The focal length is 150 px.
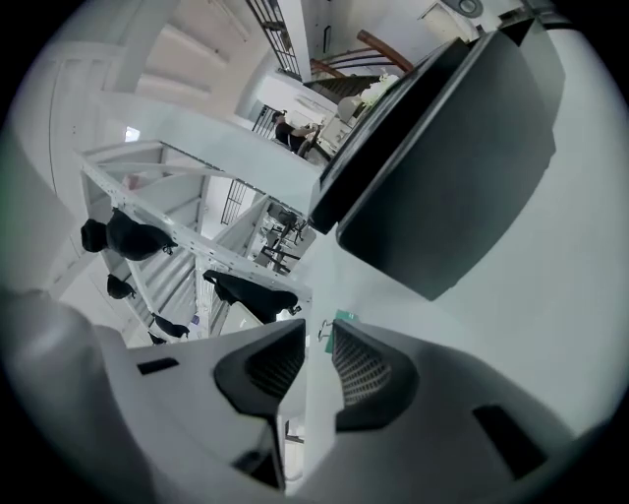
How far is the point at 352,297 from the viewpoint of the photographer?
15.6 centimetres

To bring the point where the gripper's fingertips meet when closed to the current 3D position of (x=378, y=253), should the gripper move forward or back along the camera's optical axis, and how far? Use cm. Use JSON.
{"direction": "back", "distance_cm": 4.8}

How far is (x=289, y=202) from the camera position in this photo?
0.708 meters

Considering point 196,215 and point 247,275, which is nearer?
point 247,275

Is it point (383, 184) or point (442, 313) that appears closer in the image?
point (383, 184)

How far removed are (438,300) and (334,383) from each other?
119mm

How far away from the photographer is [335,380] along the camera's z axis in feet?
0.370

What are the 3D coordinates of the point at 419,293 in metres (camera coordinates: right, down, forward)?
(0.056, 0.025, 0.072)

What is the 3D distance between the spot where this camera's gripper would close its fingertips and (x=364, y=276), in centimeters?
7.9

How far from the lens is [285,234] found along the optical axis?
3338 mm

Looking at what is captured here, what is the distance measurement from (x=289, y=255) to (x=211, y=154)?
119.3 cm

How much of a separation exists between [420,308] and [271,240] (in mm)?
3642

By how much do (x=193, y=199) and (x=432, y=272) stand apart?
3.715ft

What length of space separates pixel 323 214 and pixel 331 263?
0.585 ft

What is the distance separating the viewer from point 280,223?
3.346 meters

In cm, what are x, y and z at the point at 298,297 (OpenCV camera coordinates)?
(-6.1, 14.1, 41.2)

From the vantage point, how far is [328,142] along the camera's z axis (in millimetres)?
2090

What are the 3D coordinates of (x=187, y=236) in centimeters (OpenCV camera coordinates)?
(-34.0, -3.2, 30.4)

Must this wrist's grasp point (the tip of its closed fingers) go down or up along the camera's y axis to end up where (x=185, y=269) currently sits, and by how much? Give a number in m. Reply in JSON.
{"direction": "down", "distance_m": 0.114}

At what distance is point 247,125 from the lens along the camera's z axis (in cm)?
438.9

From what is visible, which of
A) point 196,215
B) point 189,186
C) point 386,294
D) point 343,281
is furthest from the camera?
point 196,215

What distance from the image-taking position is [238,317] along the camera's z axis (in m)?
0.304

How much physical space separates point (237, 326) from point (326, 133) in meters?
2.656

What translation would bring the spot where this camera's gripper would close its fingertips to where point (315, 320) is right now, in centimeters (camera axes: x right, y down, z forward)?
(0.2, 4.9, 9.3)

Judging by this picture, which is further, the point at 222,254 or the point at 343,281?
the point at 222,254

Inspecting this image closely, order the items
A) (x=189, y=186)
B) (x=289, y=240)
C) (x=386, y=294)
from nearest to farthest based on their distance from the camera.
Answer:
1. (x=386, y=294)
2. (x=189, y=186)
3. (x=289, y=240)

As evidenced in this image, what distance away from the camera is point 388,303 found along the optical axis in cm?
11.1
